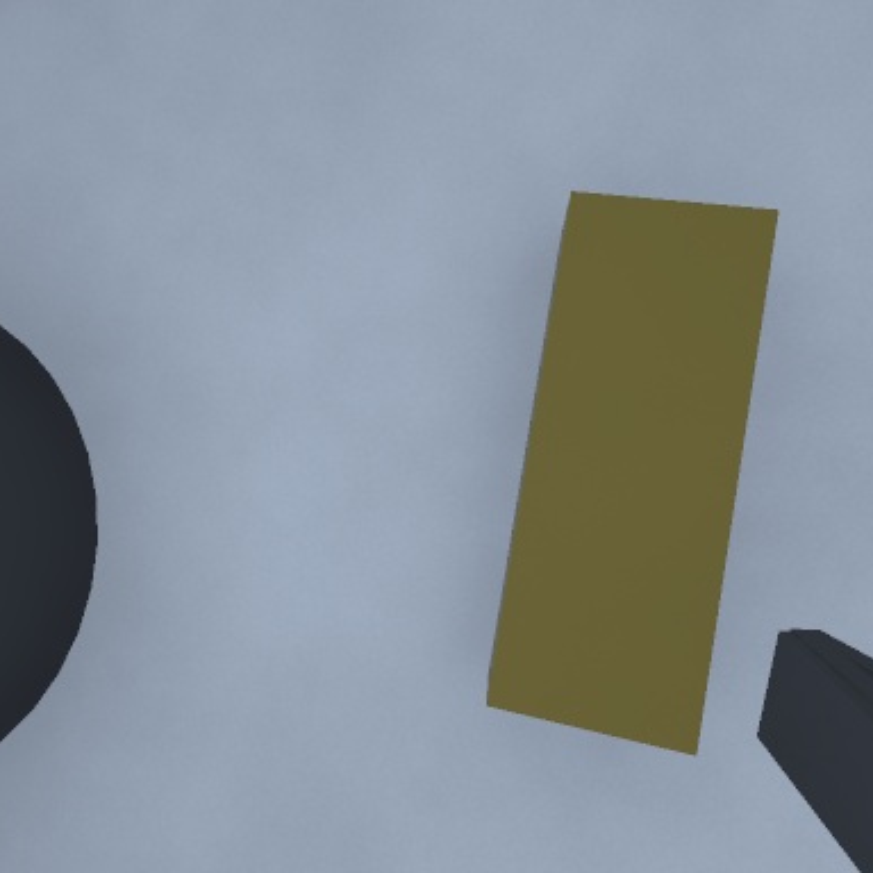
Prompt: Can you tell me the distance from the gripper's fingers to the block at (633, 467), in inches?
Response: It measures 2.2 in.

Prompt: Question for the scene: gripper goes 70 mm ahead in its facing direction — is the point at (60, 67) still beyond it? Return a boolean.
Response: true

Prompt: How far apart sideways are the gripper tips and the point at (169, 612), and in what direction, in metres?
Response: 0.043 m to the left or so.

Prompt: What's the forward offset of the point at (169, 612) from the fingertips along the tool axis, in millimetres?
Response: 55 mm from the fingertips.

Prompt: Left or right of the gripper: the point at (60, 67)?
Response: From what I can see, left.

